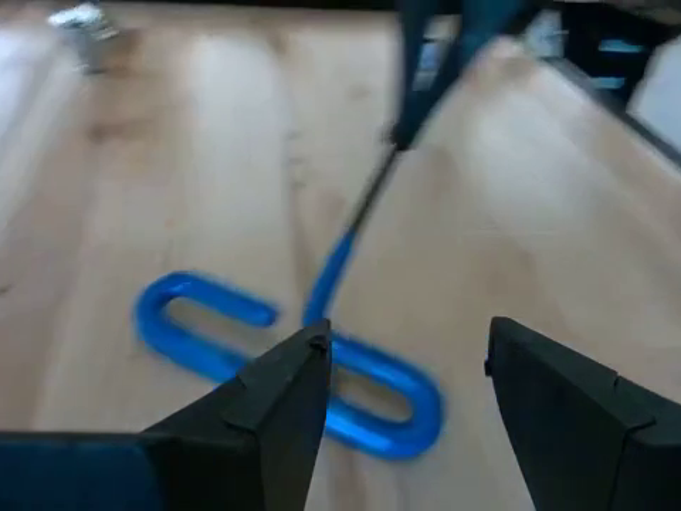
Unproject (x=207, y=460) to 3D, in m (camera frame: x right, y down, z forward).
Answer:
(-0.012, 0.019, 0.044)

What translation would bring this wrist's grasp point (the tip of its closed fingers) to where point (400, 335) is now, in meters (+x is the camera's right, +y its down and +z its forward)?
(0.003, 0.008, 0.054)

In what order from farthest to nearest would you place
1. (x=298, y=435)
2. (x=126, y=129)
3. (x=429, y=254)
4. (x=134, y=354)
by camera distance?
(x=126, y=129) > (x=429, y=254) > (x=134, y=354) > (x=298, y=435)

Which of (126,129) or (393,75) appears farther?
(393,75)

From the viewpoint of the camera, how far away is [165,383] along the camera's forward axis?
144 mm

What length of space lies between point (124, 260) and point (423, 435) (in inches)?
5.04

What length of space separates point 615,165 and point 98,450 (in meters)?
0.30

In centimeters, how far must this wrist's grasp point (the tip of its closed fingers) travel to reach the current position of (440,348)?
5.5

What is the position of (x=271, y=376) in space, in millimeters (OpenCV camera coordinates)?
(-11, 19, 74)

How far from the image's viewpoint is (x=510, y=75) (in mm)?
350

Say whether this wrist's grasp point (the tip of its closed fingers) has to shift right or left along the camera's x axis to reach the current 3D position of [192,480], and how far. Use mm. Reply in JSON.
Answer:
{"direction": "left", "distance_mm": 31}

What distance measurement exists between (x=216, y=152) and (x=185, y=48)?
0.470 feet

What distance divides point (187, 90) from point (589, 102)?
280 mm

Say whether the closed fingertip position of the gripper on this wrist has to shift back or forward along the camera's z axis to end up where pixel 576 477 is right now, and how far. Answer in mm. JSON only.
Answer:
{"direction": "back", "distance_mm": 41}

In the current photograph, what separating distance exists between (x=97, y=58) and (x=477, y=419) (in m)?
0.32

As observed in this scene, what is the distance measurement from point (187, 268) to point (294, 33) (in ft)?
0.89

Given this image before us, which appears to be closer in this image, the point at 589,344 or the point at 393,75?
the point at 589,344

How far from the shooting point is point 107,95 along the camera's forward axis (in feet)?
0.91

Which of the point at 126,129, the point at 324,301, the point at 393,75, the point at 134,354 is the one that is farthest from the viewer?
the point at 393,75

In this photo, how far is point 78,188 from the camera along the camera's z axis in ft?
0.69

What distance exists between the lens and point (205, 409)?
0.211 feet

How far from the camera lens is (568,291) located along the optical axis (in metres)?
0.18

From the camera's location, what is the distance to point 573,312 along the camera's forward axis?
175mm

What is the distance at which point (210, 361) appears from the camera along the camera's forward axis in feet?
0.47

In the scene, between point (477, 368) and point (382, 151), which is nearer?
point (477, 368)

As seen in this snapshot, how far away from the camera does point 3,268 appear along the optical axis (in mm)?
175

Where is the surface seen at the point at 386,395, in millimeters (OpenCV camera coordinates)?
(15, 44, 145)
